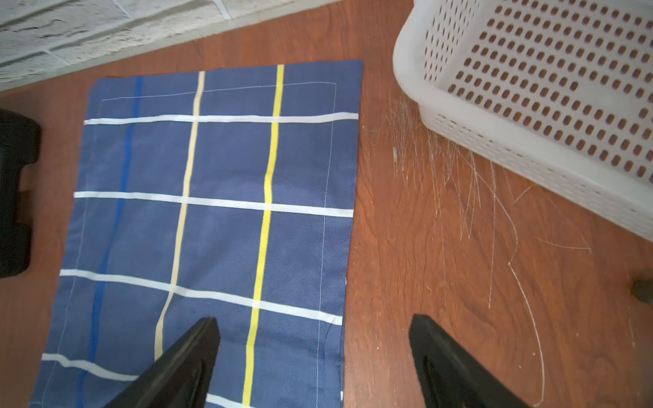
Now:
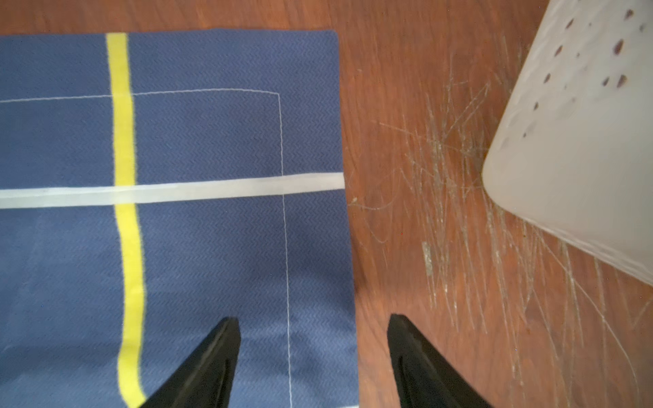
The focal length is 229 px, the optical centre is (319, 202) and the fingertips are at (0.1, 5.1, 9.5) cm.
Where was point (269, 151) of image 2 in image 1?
[329, 104]
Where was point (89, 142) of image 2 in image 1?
[266, 101]
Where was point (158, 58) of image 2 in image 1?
[294, 72]
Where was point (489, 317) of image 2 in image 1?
[425, 185]
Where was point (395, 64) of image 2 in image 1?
[387, 71]
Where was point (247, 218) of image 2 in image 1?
[317, 129]
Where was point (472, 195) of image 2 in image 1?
[420, 128]
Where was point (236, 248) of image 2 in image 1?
[312, 140]
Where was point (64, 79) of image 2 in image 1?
[262, 80]
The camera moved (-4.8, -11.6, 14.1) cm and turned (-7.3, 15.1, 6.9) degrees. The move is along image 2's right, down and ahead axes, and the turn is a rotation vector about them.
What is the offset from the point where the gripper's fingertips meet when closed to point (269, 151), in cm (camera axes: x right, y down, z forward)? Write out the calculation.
Same point in image 1: (329, 104)
Lens distortion: small, but non-square pixels can throw off triangulation
Estimated depth ≈ 11.1 cm
Right of the camera ≈ -2.4 cm
Down from the camera ≈ -2.3 cm
Offset = (right, down, depth) - fingertips = (-2.4, -2.3, 11.1) - (0.1, 5.1, 9.5) = (-2.5, -7.4, 1.6) cm
Between the fingers? no
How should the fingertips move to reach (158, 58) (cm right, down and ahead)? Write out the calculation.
Same point in image 1: (294, 72)
Lens distortion: small, but non-square pixels can throw off triangulation
Estimated depth ≈ 10.7 cm
Right of the camera ≈ -7.5 cm
Down from the camera ≈ -6.3 cm
Offset = (right, down, depth) - fingertips = (-7.5, -6.3, 10.7) - (0.1, 5.1, 9.5) = (-7.6, -11.4, 1.2) cm
Between the fingers? no
